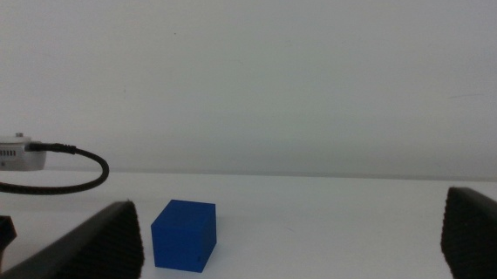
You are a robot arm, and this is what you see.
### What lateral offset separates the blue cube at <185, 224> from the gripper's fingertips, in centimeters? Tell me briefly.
About 10.2 centimetres left.

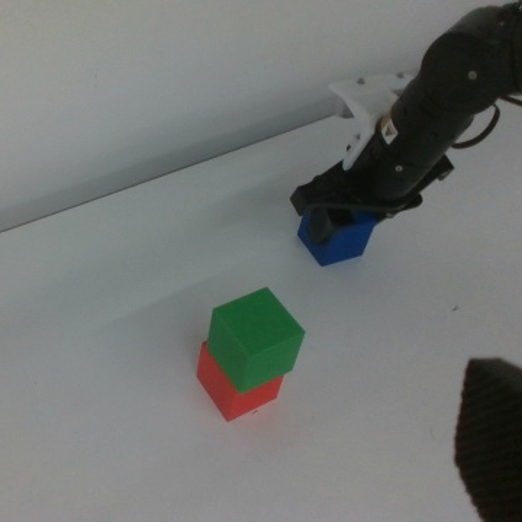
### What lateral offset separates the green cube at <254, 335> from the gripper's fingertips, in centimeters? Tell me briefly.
About 5.5 centimetres right.

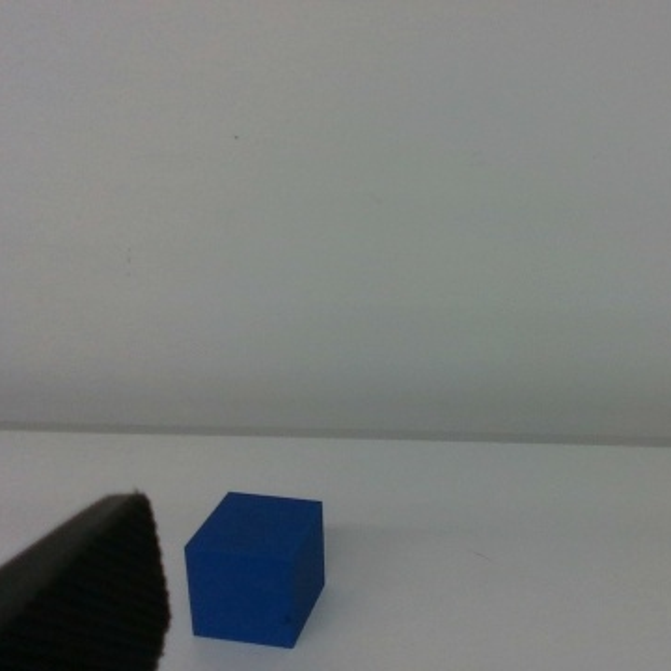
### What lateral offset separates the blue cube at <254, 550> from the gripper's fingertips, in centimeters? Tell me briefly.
About 10.2 centimetres left.

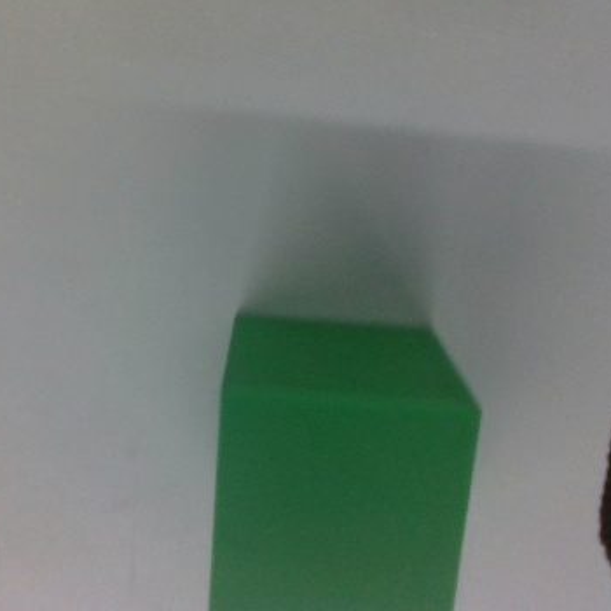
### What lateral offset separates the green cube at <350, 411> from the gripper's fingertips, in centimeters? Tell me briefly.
About 1.2 centimetres right.

